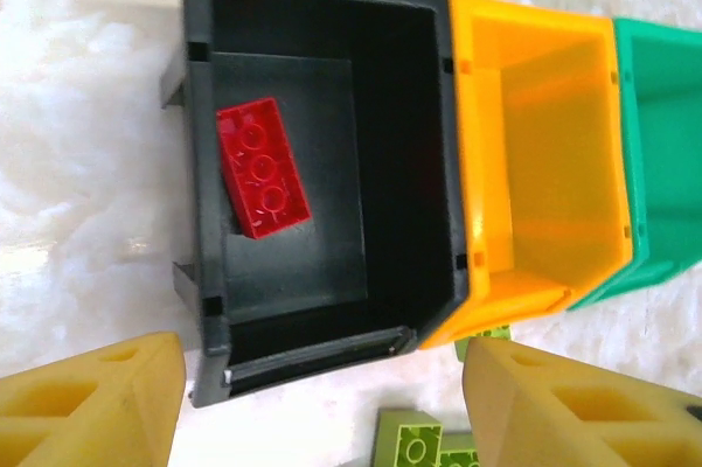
### Operator question: is the black bin near (305,245) to the gripper's left in this view?
Yes.

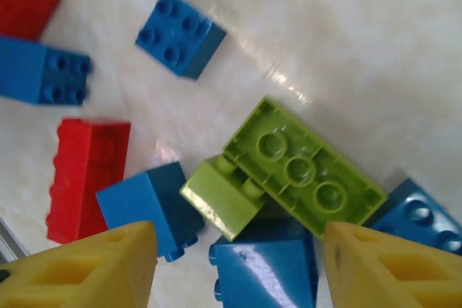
### Operator question: is the long green lego near (303,174) to the gripper's left in this view?
No.

